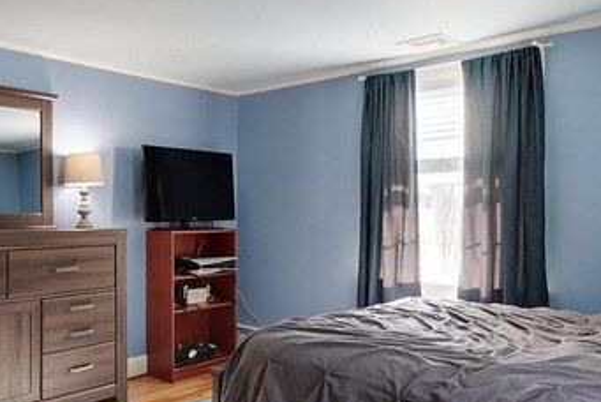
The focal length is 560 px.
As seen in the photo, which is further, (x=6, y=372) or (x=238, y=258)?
(x=238, y=258)

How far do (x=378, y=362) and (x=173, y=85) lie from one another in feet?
10.4

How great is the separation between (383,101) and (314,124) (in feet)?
2.14

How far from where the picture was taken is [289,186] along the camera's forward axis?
4.77 meters

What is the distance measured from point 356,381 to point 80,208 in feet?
7.73

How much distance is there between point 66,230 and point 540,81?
302 centimetres

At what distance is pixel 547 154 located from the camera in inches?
144

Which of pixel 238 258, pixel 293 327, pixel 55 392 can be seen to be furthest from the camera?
pixel 238 258

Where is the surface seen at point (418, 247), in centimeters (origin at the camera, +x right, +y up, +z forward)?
(79, -32, 405)

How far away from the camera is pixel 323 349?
2.24m

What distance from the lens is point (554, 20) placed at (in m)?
3.51

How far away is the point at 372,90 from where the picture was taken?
4.29 metres

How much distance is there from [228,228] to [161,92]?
1.26 m

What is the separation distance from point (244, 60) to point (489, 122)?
1.68 metres

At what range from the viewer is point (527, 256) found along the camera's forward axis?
3585 mm

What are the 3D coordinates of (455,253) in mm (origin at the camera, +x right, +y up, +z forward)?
(1011, -352, 3985)

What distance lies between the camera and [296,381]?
2232mm

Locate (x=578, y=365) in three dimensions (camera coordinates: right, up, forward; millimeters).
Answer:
(906, -550, 2032)

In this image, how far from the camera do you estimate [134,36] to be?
11.0 feet

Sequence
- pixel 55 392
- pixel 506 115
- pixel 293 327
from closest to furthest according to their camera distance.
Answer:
pixel 293 327
pixel 55 392
pixel 506 115

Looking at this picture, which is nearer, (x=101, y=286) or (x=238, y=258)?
(x=101, y=286)

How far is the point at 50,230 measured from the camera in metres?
3.16

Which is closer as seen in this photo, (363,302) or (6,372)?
(6,372)
